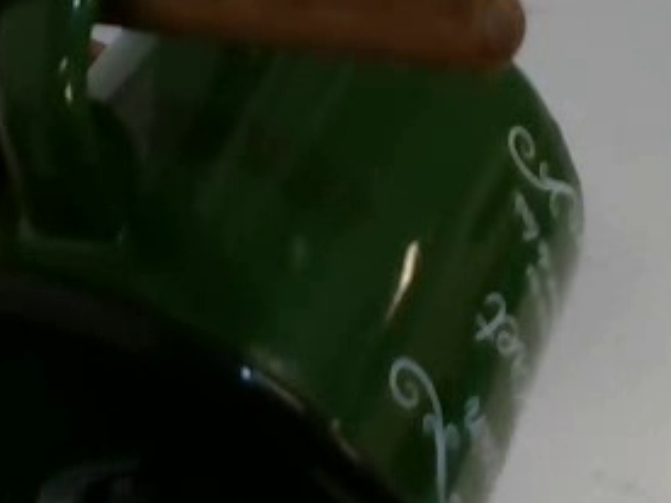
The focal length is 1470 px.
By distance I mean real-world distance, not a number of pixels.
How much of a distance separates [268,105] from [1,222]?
0.035 meters

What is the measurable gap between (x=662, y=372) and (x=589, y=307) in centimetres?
2.1

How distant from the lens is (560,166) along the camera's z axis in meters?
0.206

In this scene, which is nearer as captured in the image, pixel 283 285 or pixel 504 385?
pixel 283 285

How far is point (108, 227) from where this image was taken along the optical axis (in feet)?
0.544

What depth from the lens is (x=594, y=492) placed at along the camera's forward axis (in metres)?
0.311

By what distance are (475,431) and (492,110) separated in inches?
1.68

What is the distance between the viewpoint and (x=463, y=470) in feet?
0.584

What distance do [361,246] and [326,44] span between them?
3.2 cm

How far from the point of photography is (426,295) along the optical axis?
0.177 m

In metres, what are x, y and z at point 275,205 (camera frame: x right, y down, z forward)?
(-0.007, -0.005, 0.172)

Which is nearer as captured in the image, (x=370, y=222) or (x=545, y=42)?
(x=370, y=222)

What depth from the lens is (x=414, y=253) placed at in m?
0.178

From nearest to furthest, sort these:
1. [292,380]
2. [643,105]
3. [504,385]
1. [292,380]
2. [504,385]
3. [643,105]

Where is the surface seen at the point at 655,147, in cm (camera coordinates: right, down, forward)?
(7.7, -2.5, 35.7)

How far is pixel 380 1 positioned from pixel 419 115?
0.143ft

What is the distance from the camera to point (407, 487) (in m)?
0.166

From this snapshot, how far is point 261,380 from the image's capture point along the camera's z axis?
160mm

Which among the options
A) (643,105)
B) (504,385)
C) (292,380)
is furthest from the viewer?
(643,105)

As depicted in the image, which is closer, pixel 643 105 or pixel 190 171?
pixel 190 171

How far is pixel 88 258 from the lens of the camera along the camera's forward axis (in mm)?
165

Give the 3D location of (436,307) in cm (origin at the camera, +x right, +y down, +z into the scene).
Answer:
(1.2, 0.7, 17.8)

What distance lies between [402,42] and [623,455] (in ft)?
0.627
